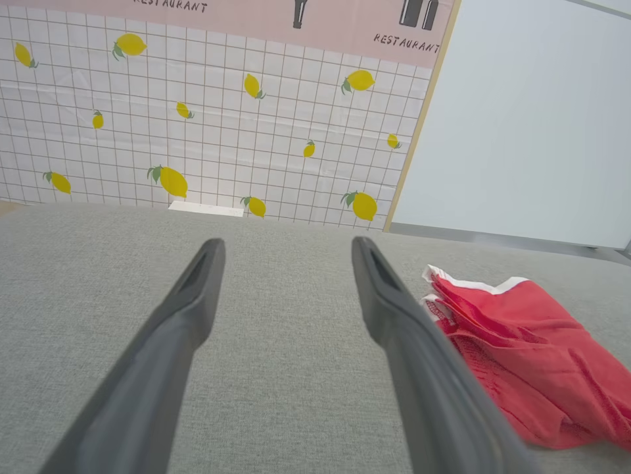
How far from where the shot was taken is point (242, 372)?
0.770 feet

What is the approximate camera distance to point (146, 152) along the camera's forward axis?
846 mm

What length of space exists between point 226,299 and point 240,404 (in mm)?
102

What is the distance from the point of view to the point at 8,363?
19.7 cm

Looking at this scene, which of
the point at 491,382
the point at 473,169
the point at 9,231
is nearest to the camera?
the point at 491,382

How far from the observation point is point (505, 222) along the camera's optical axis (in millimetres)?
1300

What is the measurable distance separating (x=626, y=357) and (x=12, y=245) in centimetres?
65.4

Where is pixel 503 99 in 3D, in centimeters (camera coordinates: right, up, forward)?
(59.2, 43.7, 105.9)

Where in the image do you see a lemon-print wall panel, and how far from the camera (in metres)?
(183, 131), 0.833 metres

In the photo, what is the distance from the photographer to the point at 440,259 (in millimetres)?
455

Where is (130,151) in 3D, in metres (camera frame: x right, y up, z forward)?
(-0.522, 0.242, 0.838)

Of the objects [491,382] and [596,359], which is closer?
[491,382]

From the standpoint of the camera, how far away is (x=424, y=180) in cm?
116.8

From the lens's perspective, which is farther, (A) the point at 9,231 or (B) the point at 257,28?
(B) the point at 257,28

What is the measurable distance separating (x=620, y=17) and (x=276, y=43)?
104.6cm

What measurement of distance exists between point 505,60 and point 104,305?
3.974 ft

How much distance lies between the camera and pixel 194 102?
2.624 feet

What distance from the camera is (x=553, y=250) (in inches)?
55.52
